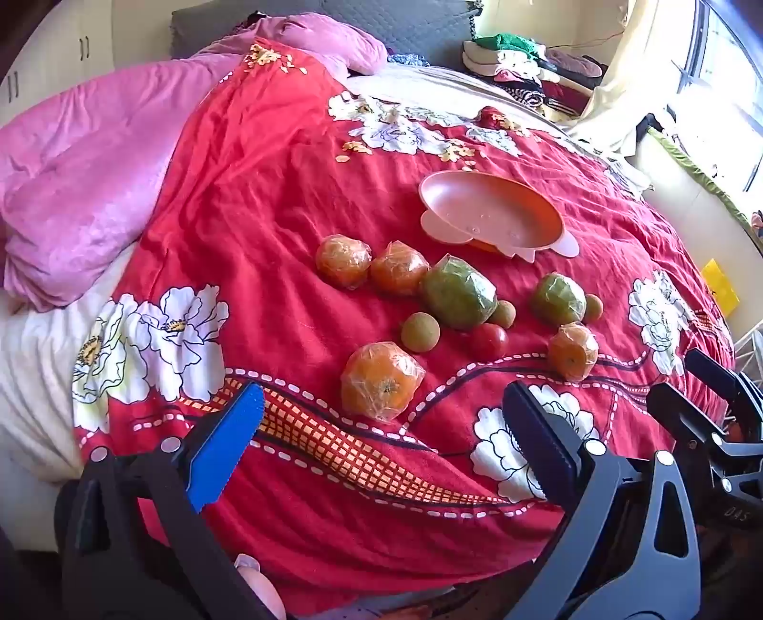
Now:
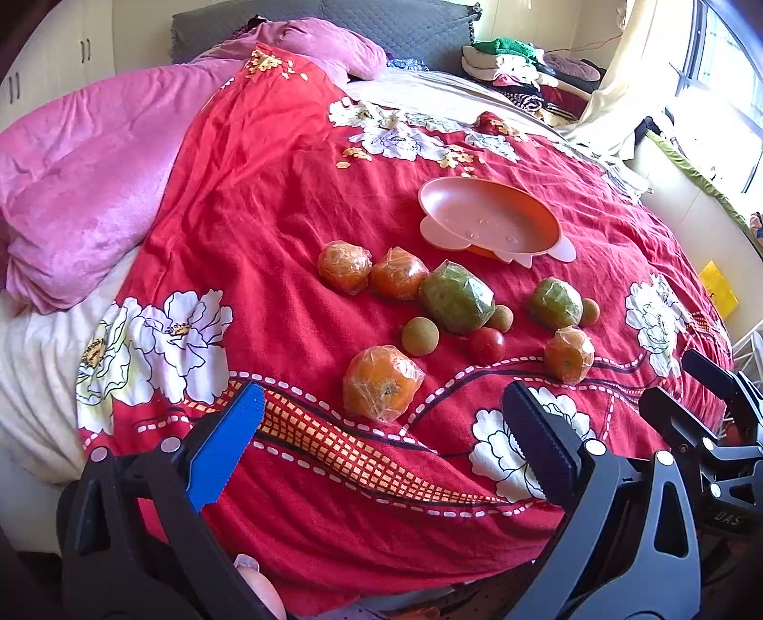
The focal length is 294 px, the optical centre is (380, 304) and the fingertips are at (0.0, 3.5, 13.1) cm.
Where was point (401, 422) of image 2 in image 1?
[401, 420]
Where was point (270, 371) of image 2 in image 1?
[267, 368]
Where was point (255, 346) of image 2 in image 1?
[251, 343]
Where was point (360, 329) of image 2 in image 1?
[359, 325]
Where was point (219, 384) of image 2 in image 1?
[214, 381]
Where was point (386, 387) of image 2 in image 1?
[386, 385]
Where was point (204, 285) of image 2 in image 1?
[200, 280]
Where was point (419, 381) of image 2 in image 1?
[420, 379]
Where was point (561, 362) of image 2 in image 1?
[565, 359]
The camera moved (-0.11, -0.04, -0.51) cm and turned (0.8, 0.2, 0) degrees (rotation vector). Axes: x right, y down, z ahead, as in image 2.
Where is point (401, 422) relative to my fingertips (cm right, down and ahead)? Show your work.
Same point in image 1: (401, 420)
Lens distortion: small
With the camera's turn undone = (401, 420) rotated by (-0.8, -0.2, 0) degrees = (400, 425)
Disparity in y = 425 - 422 = 3 px, too small to triangulate
Depth by eye ≈ 16.9 cm
Right of the camera ≈ 1.3 cm
Down from the camera ≈ 7.2 cm
From the fingertips = (right, down, depth) - fingertips = (1.3, 7.2, 16.9) - (0.0, 3.5, 13.1) = (1.3, 3.7, 3.8) cm
Between the fingers? no
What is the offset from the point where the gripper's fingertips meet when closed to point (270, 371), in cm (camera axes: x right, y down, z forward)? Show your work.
Same point in image 1: (267, 368)
Lens distortion: small
With the camera's turn undone = (267, 368) rotated by (-0.8, -0.2, 0) degrees = (265, 372)
Disparity in x = 265 - 270 = -5 px, too small to triangulate
Depth by eye ≈ 16.6 cm
Right of the camera ≈ -6.7 cm
Down from the camera ≈ 4.0 cm
From the fingertips = (right, down, depth) - fingertips = (-6.7, 4.0, 16.6) - (0.0, 3.5, 13.1) = (-6.7, 0.5, 3.5) cm
Between the fingers? no
